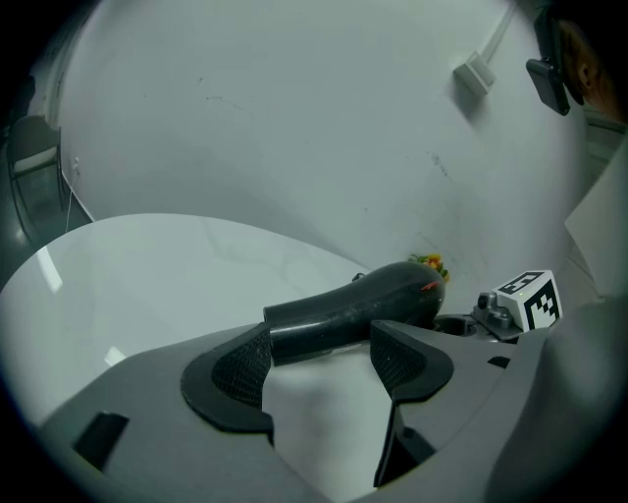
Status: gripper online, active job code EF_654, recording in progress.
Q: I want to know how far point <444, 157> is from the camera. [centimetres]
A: 23.2 cm
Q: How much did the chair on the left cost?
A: Can't tell from the photo.
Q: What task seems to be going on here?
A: The gripper seems to be picking up or handling a dark, tube-shaped object at a white table.
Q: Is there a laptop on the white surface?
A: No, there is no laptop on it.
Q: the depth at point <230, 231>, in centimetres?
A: 22.7 cm
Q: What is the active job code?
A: EF_654
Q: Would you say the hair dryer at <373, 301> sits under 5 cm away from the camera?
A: no
